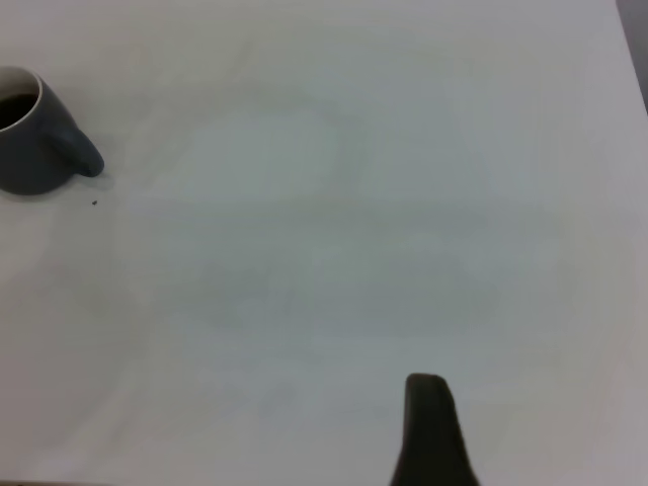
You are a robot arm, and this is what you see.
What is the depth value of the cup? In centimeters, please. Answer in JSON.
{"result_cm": 52.2}
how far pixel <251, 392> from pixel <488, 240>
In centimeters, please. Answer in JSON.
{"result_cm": 24.1}
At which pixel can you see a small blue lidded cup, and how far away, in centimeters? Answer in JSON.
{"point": null, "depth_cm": null}
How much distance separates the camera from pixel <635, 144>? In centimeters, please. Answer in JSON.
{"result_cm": 59.0}
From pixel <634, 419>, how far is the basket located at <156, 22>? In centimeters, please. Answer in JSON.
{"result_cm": null}
